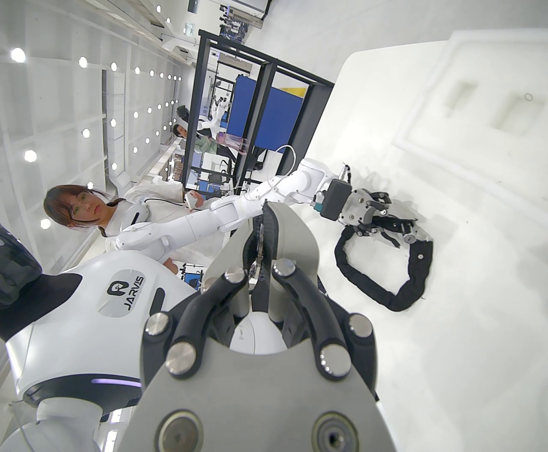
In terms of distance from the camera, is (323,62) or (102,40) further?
(102,40)

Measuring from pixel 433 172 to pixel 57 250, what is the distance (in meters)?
5.022

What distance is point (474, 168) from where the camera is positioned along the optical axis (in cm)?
25.7

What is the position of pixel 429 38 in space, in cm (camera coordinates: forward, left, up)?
(95.9, -86.5, 94.6)

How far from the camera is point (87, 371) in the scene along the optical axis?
26.5cm

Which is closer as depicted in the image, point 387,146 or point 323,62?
point 387,146

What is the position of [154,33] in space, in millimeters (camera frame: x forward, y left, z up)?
(5103, 2981, 4932)

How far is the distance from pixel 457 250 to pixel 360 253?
0.653 ft

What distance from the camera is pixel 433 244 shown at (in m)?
0.327

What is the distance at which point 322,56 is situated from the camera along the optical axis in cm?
202.6

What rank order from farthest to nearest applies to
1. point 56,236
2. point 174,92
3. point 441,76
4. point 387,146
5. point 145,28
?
point 174,92
point 145,28
point 56,236
point 387,146
point 441,76

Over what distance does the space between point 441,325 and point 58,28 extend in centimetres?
494.7

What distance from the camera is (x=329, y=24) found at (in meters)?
1.972

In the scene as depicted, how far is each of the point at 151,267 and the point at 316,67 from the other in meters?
2.539

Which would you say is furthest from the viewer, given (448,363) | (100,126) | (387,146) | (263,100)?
(100,126)

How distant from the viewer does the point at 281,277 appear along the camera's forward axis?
83 millimetres

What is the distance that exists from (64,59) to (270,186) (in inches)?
181.41

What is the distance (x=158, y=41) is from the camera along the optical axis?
16.390 feet

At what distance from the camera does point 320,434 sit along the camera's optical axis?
44 millimetres

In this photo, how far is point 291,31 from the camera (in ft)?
9.965

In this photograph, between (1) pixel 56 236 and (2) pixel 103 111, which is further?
(2) pixel 103 111

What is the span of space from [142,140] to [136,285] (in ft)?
20.737

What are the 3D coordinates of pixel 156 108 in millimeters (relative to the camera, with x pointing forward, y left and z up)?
(5502, 3027, 3013)
